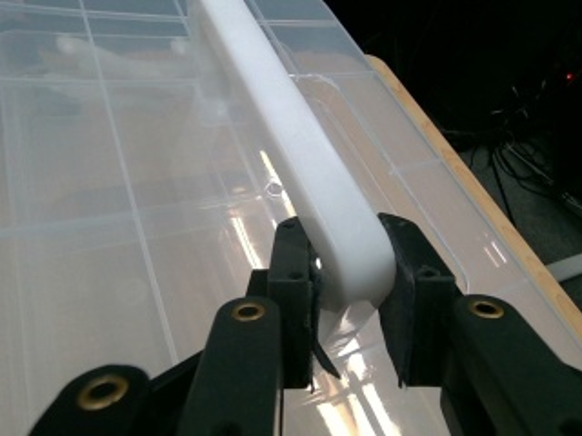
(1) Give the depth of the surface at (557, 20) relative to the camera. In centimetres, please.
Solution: 117.7
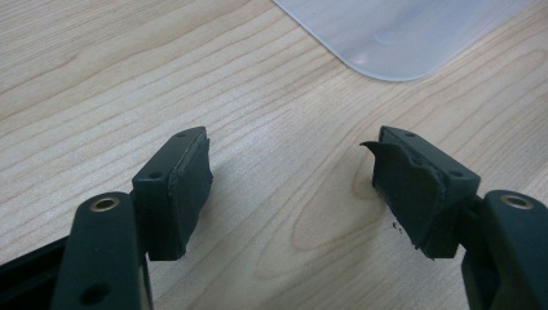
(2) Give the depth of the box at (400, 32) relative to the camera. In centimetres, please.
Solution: 14.3
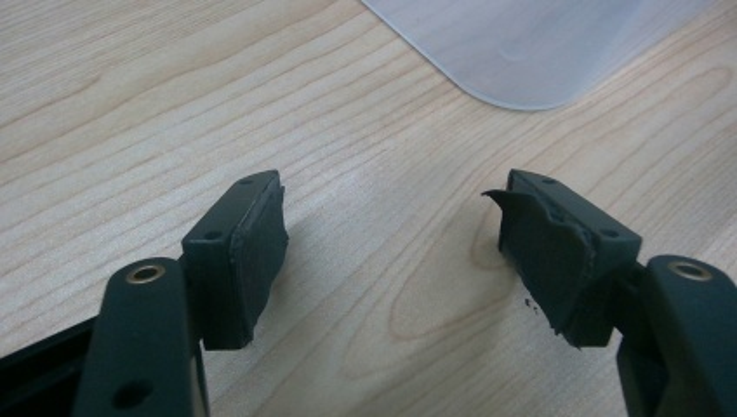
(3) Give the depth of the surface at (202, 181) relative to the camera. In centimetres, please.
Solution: 11.7
